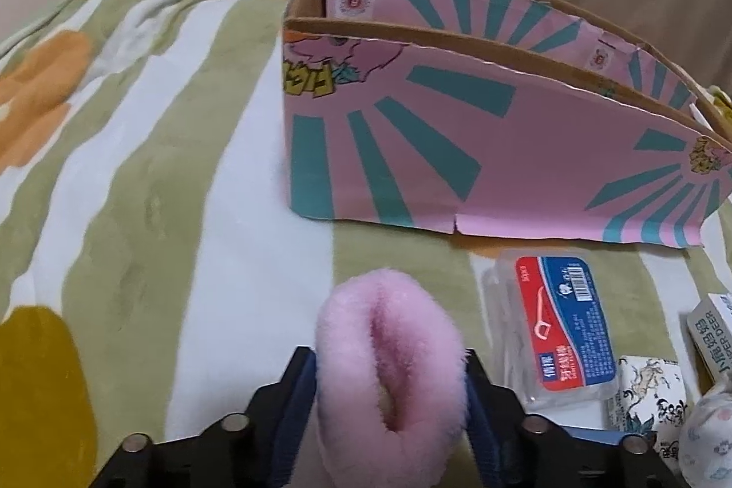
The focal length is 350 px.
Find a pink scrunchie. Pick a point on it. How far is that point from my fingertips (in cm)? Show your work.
Where the fingertips would meet: pixel (385, 358), depth ≈ 13.1 cm
Pink scrunchie: pixel (380, 329), depth ≈ 11.8 cm
Ahead = object depth − fingertip depth = 11.8 − 13.1 = -1.3 cm
Right of the fingertips ≈ -0.2 cm
Down from the fingertips ≈ -1.4 cm
Total distance = √(ahead² + right² + down²) = √((-1.3)² + (-0.2)² + (-1.4)²) = 1.9 cm
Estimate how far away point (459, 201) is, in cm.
16.9
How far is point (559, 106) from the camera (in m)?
0.118
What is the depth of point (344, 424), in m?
0.093
